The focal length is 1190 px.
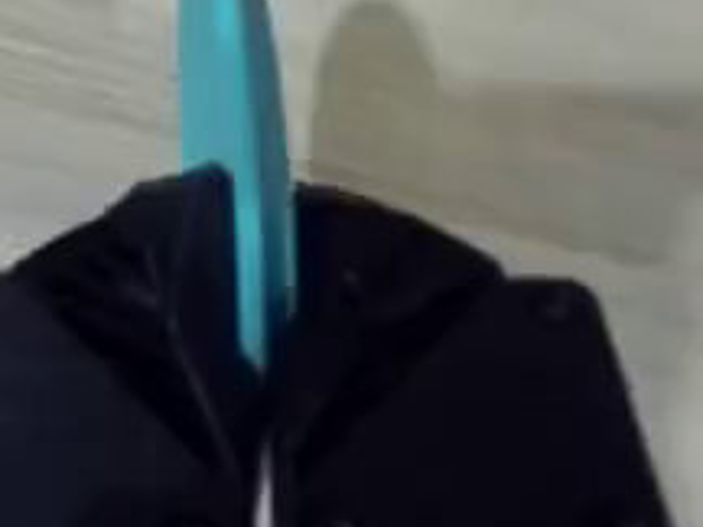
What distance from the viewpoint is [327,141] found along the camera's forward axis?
0.404 metres

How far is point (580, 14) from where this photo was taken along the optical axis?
1.312ft

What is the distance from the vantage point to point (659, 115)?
0.403m

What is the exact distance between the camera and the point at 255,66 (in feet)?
0.590

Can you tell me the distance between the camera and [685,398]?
16.24 inches

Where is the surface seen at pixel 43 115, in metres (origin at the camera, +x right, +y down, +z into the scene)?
(-0.107, -0.051, 0.404)

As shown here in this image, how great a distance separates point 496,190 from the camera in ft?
1.331

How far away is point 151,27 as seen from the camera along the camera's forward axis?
401mm

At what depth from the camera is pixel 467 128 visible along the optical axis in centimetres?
40.4

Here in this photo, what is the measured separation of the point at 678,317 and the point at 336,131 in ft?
0.422

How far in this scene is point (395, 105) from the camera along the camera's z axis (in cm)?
40.3

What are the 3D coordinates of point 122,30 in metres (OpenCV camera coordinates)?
(-0.079, -0.080, 0.401)

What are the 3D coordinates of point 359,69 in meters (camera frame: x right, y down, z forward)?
(0.003, -0.066, 0.402)
